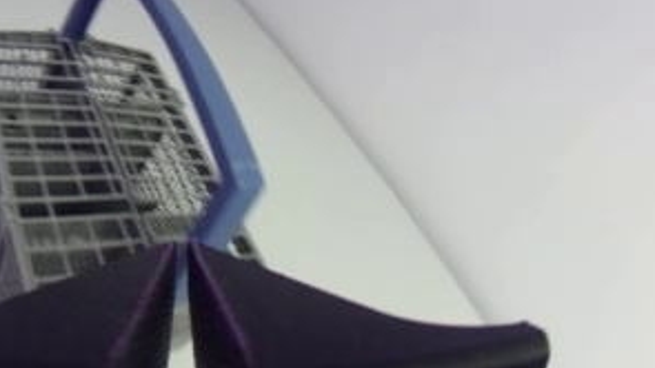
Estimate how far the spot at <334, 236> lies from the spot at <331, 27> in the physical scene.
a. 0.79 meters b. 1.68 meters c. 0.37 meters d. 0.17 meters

c

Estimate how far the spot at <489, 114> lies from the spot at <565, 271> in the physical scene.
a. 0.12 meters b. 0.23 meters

b

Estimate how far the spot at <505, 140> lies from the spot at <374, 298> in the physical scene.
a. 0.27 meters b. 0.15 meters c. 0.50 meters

a

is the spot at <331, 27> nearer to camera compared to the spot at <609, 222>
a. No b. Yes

a

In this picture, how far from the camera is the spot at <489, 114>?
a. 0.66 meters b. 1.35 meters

a

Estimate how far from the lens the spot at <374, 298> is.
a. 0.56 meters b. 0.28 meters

a

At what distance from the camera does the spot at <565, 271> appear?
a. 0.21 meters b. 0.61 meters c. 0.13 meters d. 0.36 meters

b

